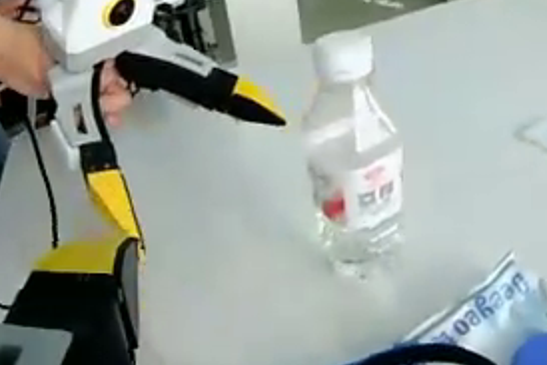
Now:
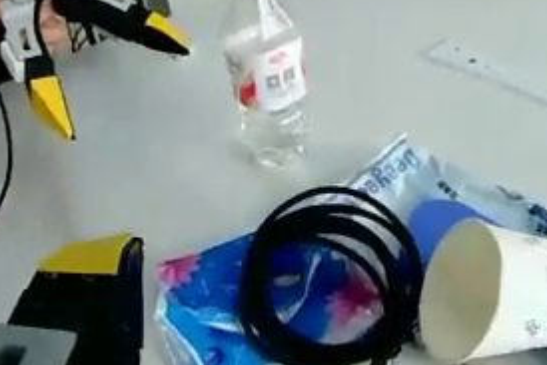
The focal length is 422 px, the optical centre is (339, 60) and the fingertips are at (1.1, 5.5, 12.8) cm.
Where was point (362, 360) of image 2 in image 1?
out of view
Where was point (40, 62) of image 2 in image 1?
[99, 150]
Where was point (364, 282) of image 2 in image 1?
out of view
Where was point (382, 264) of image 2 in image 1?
out of view
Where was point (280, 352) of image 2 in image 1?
out of view
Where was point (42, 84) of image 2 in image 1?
[102, 180]
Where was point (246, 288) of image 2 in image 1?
out of view
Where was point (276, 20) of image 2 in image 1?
[375, 125]
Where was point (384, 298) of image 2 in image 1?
out of view
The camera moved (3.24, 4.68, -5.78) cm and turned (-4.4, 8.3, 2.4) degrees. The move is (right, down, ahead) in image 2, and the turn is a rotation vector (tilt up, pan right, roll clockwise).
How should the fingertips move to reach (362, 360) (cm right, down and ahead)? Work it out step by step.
Same point in image 1: out of view, so can't triangulate
Estimated depth ≈ 17.6 cm
Right of the camera ≈ 1.2 cm
Down from the camera ≈ 15.4 cm
Offset = (right, down, depth) − fingertips = (1.2, 15.4, 17.6) − (1.1, 5.5, 12.8) = (0.1, 9.9, 4.8) cm
Is that point where the fingertips would close? no
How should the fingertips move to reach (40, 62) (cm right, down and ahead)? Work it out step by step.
Same point in image 1: (99, 150)
Lens distortion: too large to triangulate
Estimated depth ≈ 24.4 cm
Right of the camera ≈ -21.1 cm
Down from the camera ≈ 0.2 cm
Offset = (right, down, depth) − fingertips = (-21.1, 0.2, 24.4) − (1.1, 5.5, 12.8) = (-22.2, -5.3, 11.6) cm
Is that point where the fingertips would close? no
